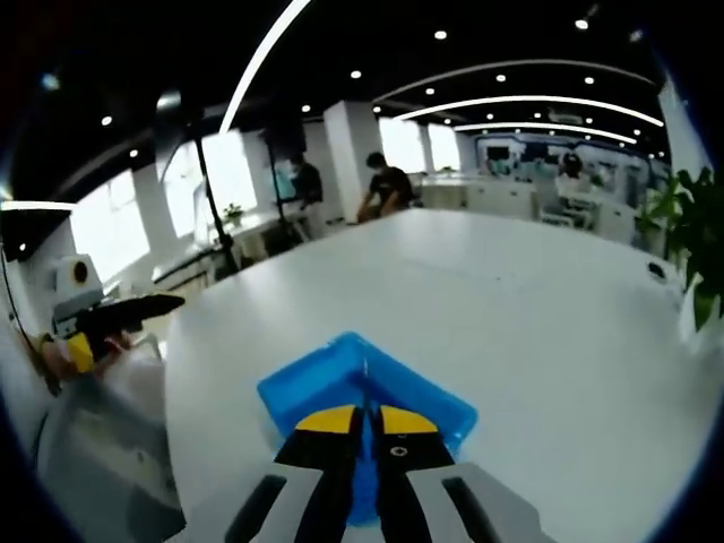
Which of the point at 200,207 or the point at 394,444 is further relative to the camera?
the point at 200,207

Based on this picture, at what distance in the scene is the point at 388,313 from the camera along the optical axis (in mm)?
382

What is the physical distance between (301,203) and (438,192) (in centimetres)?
200.0

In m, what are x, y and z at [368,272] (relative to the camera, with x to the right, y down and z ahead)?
(0.008, -0.044, 0.544)

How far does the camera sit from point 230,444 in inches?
7.68

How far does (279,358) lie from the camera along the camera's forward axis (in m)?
0.324

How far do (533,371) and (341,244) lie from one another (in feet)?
2.247

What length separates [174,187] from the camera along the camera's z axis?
9.182ft

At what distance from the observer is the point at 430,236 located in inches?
28.04

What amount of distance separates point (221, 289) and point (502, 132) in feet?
21.656

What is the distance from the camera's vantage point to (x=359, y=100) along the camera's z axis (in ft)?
10.609

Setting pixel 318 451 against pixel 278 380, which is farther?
pixel 278 380

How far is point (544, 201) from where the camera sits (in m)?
1.344

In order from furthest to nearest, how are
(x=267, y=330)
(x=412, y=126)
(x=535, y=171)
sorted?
(x=412, y=126) → (x=535, y=171) → (x=267, y=330)

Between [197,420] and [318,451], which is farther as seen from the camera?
[197,420]

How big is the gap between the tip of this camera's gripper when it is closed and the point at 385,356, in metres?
0.097

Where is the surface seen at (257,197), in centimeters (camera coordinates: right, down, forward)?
(-192.7, -168.7, 375.5)

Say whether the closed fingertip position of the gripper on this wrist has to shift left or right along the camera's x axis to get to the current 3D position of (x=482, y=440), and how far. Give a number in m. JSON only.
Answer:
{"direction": "right", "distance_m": 0.103}

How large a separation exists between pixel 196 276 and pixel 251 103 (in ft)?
10.098

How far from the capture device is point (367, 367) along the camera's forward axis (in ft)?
0.840

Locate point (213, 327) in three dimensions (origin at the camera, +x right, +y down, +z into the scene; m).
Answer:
(-0.324, 0.077, 0.435)

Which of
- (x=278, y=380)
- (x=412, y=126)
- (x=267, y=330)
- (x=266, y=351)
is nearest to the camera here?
(x=278, y=380)

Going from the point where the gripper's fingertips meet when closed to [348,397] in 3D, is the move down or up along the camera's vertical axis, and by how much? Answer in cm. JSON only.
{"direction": "down", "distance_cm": 5.4}

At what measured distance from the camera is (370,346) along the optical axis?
9.33 inches

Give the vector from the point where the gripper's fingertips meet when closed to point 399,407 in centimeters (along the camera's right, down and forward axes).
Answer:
(3.1, 5.4, 9.2)

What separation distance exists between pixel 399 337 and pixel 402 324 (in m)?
0.032

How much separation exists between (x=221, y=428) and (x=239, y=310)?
0.317 m
